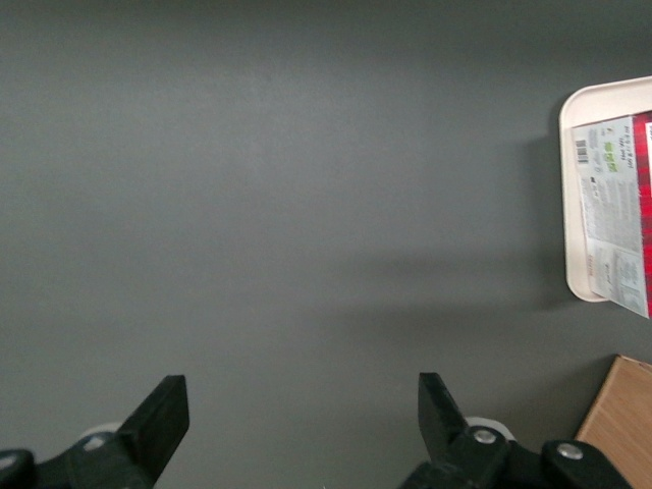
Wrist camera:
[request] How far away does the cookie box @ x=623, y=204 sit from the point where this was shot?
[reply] 42.4 centimeters
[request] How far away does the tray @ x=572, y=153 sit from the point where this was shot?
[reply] 48.4 centimeters
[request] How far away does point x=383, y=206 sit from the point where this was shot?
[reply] 50.8 centimeters
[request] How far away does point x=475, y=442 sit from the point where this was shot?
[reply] 10.0 centimeters
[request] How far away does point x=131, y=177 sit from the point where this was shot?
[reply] 51.8 centimeters
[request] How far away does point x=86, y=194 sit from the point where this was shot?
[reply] 52.6 centimeters
